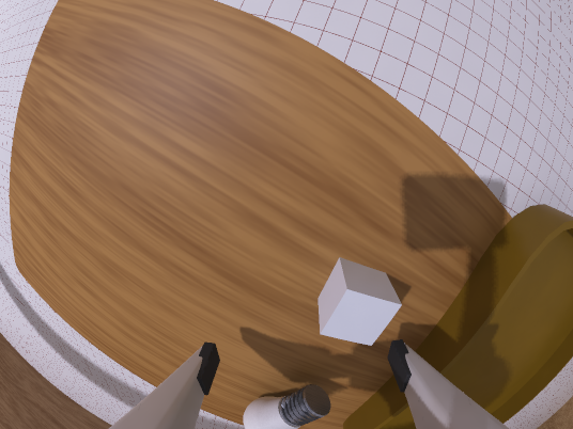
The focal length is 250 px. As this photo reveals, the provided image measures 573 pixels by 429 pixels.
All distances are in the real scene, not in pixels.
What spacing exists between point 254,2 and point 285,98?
5.1cm

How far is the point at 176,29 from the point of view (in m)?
0.09

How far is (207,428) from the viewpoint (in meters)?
0.20

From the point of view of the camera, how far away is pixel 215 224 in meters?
0.12

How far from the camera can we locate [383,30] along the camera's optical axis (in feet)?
0.27

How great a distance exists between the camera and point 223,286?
127mm

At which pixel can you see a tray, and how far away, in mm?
(510, 332), 125 mm

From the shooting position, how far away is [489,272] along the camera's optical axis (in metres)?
0.10

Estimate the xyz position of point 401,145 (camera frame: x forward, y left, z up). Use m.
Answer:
(0.097, -0.050, 0.031)

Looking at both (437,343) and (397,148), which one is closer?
(397,148)

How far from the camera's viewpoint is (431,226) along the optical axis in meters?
0.11

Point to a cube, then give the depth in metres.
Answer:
[356,303], 0.093 metres

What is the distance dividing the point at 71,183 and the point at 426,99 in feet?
0.67

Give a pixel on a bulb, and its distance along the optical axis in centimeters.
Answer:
(284, 414), 12.6 centimeters

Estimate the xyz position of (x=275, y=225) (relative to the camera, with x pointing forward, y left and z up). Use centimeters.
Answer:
(11.4, 0.5, -0.5)

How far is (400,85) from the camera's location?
89 millimetres

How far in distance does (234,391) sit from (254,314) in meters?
0.10

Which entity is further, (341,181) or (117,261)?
(117,261)

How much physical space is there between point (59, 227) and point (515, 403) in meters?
0.54
